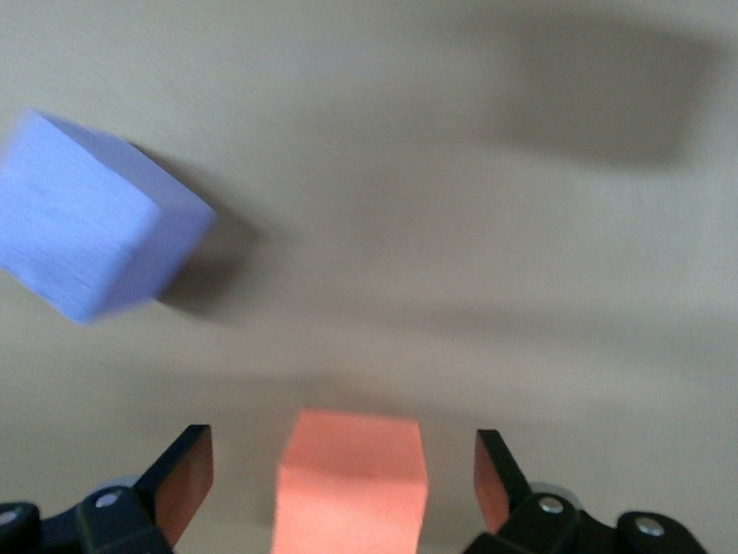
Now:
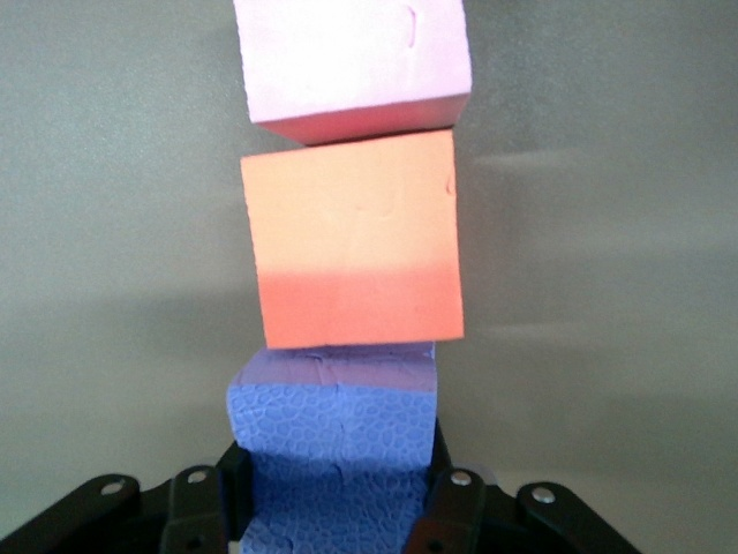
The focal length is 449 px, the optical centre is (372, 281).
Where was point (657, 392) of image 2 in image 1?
out of view
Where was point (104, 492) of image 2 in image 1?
on the gripper
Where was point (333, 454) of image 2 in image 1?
out of view
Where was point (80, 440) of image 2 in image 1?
out of view
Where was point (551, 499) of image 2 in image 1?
on the gripper
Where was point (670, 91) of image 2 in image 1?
[574, 418]
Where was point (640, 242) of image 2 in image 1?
hidden
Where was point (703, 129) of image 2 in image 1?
[591, 446]
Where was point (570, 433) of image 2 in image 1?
out of view
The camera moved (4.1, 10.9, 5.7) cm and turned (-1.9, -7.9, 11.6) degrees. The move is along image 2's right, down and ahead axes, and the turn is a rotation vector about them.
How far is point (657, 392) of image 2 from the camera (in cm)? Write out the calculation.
Match in image 1: out of view, so can't triangulate
Depth by eye ≈ 18.6 cm
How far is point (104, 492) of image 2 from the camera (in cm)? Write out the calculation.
Match in image 1: it moves with the camera, so can't triangulate
Depth by eye ≈ 10.5 cm
